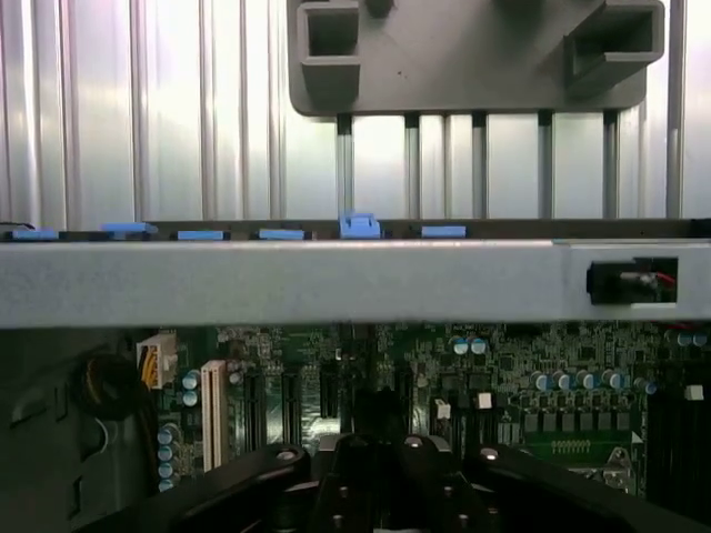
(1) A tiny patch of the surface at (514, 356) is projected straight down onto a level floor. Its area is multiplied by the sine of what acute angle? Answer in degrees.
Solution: approximately 86 deg
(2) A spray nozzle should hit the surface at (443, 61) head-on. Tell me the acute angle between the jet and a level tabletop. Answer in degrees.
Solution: approximately 88 deg
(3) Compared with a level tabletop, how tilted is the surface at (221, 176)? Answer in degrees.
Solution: approximately 0 deg
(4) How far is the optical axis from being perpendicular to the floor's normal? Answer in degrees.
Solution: approximately 88 deg
